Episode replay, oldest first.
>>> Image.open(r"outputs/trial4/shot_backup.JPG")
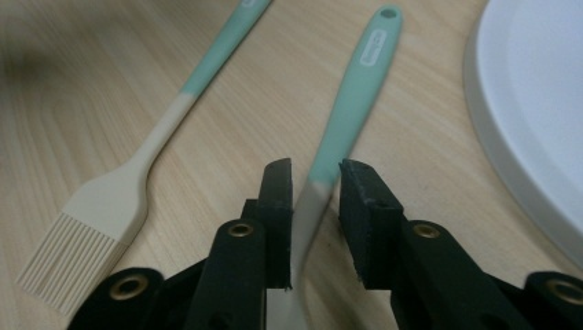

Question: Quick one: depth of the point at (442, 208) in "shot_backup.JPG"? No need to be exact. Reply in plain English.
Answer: The depth of the point at (442, 208) in "shot_backup.JPG" is 11 cm.

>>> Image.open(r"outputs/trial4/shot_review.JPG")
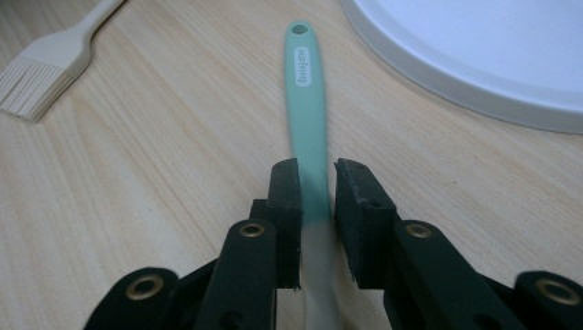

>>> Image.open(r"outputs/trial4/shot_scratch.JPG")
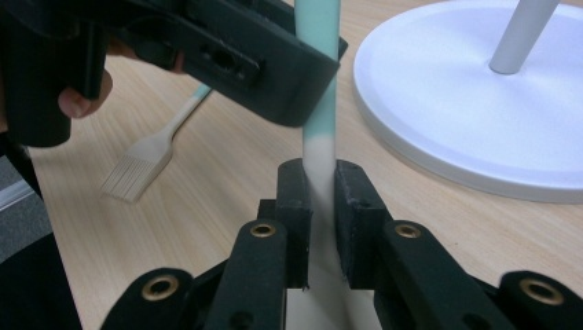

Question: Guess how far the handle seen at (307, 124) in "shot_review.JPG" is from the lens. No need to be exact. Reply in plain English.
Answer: Measured from the camera, the handle seen at (307, 124) in "shot_review.JPG" is 11 cm away.

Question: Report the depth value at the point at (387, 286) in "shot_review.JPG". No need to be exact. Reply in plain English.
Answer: The estimated depth of the point at (387, 286) in "shot_review.JPG" from the camera is 7 cm.

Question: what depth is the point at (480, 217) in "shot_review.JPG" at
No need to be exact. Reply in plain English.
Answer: The estimated depth of the point at (480, 217) in "shot_review.JPG" from the camera is 11 cm.

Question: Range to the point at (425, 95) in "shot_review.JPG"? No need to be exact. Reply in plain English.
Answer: From where the picture was taken, the point at (425, 95) in "shot_review.JPG" is about 13 cm away.

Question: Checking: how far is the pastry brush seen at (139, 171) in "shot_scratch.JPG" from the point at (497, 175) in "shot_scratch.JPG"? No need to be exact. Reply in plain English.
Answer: The pastry brush seen at (139, 171) in "shot_scratch.JPG" and the point at (497, 175) in "shot_scratch.JPG" are 21 cm apart.

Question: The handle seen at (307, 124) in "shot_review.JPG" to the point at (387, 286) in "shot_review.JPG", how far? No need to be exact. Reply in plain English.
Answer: The Euclidean distance from the handle seen at (307, 124) in "shot_review.JPG" to the point at (387, 286) in "shot_review.JPG" measures 6 cm.

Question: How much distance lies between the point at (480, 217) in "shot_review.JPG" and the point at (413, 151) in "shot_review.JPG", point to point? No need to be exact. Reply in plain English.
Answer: The estimated distance from the point at (413, 151) in "shot_review.JPG" to the point at (480, 217) in "shot_review.JPG" is 3 cm.

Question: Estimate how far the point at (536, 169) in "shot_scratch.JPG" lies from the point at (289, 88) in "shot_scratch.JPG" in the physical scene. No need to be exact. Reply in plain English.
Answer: The segment joining the point at (289, 88) in "shot_scratch.JPG" and the point at (536, 169) in "shot_scratch.JPG" has a length of 16 cm.

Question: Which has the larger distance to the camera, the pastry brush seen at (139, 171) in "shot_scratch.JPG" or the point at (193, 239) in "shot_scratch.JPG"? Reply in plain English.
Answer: Seen from the camera, of the pastry brush seen at (139, 171) in "shot_scratch.JPG" and the point at (193, 239) in "shot_scratch.JPG" the further one is the pastry brush seen at (139, 171) in "shot_scratch.JPG".

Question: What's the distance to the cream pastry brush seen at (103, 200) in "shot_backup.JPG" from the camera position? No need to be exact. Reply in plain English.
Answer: The camera is separated from the cream pastry brush seen at (103, 200) in "shot_backup.JPG" by 12 cm.

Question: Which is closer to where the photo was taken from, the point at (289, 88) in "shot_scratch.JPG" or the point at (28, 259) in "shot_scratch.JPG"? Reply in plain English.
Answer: Of the point at (289, 88) in "shot_scratch.JPG" and the point at (28, 259) in "shot_scratch.JPG", the lower depth value goes to the point at (289, 88) in "shot_scratch.JPG".

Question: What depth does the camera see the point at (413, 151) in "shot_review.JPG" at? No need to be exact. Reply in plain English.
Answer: The depth of the point at (413, 151) in "shot_review.JPG" is 12 cm.

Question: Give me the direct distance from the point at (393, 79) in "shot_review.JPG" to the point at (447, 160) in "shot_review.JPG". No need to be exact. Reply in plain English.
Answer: The estimated distance from the point at (447, 160) in "shot_review.JPG" to the point at (393, 79) in "shot_review.JPG" is 5 cm.

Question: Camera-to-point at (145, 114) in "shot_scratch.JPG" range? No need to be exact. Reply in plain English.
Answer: The distance between the lens and the point at (145, 114) in "shot_scratch.JPG" is 24 cm.

